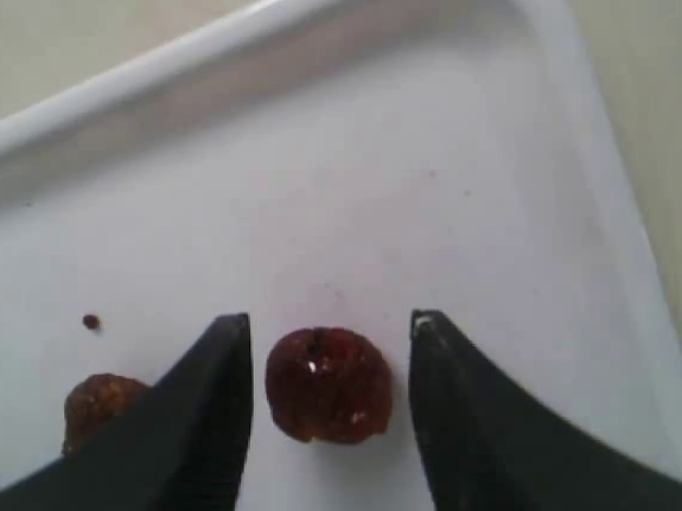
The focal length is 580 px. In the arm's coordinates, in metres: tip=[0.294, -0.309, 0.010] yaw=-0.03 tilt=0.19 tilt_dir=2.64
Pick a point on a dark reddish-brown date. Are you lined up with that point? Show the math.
Dark reddish-brown date: pixel (329, 383)
Where the gripper would land: (339, 328)
Gap right in the image ≈ -0.001 m
Gap up in the image ≈ -0.009 m
Image right, in the arm's axes = (cos(yaw), sin(yaw)) = (cos(-0.03), sin(-0.03)) = (1.000, -0.030)
Image up, in the arm's axes = (-sin(yaw), cos(yaw)) = (0.030, 1.000)
Move = gap right * image right + gap up * image up = -0.001 * (1.000, -0.030) + (-0.009) * (0.030, 1.000) = (-0.001, -0.009) m
Goal = tip + move = (0.294, -0.309) + (-0.001, -0.009) = (0.293, -0.318) m
Length of the move = sqrt((-0.001)^2 + (-0.009)^2) = 0.009 m
Lined up (within 0.02 m)? 0.009 < 0.02, so yes
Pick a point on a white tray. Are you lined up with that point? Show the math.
White tray: pixel (420, 155)
Where the gripper would land: (339, 328)
Gap right in the image ≈ 0.016 m
Gap up in the image ≈ 0.038 m
Image right, in the arm's axes = (cos(yaw), sin(yaw)) = (cos(-0.03), sin(-0.03)) = (1.000, -0.030)
Image up, in the arm's axes = (-sin(yaw), cos(yaw)) = (0.030, 1.000)
Move = gap right * image right + gap up * image up = 0.016 * (1.000, -0.030) + 0.038 * (0.030, 1.000) = (0.017, 0.038) m
Goal = tip + move = (0.294, -0.309) + (0.017, 0.038) = (0.311, -0.271) m
Length of the move = sqrt(0.017^2 + 0.038^2) = 0.042 m
Lined up (within 0.02 m)? 0.042 >= 0.02, so no
